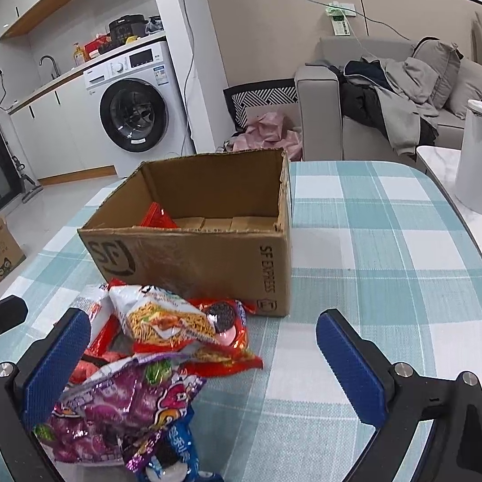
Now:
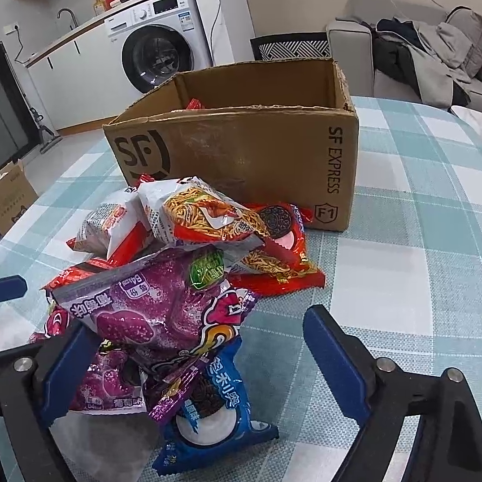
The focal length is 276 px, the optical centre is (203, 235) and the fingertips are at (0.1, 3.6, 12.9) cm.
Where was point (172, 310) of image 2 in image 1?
[134, 402]
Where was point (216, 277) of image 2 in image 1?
[166, 376]
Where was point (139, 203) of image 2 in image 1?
[111, 302]
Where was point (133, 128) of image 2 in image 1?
[102, 237]
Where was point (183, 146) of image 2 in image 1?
[144, 254]
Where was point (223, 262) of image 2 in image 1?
[171, 363]
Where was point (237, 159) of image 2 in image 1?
[189, 267]
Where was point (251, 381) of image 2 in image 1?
[202, 441]
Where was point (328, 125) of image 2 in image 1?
[259, 245]
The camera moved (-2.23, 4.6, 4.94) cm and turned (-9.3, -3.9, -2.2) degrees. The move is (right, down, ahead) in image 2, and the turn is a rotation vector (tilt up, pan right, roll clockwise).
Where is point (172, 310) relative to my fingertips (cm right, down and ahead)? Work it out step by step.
In image 1: (134, 402)
Lens distortion: too large to triangulate
Depth ≈ 11.3 cm
Right of the camera = (x − centre x) × depth / focal length = (172 − 203) × 11.3 / 276 = -1.3 cm
Down from the camera = (y − centre y) × depth / focal length = (310 − 235) × 11.3 / 276 = 3.1 cm
From the fingertips = (right, down, depth) − fingertips = (-1.3, 3.1, 11.3) − (0.1, 3.6, 12.9) = (-1.4, -0.5, -1.6) cm
Is that point where the fingertips would close? yes
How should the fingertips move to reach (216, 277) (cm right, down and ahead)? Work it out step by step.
In image 1: (166, 376)
Lens distortion: too large to triangulate
Depth ≈ 13.6 cm
Right of the camera = (x − centre x) × depth / focal length = (216 − 203) × 13.6 / 276 = 0.6 cm
Down from the camera = (y − centre y) × depth / focal length = (277 − 235) × 13.6 / 276 = 2.1 cm
From the fingertips = (right, down, depth) − fingertips = (0.6, 2.1, 13.6) − (0.1, 3.6, 12.9) = (0.5, -1.5, 0.7) cm
Is that point where the fingertips would close? maybe
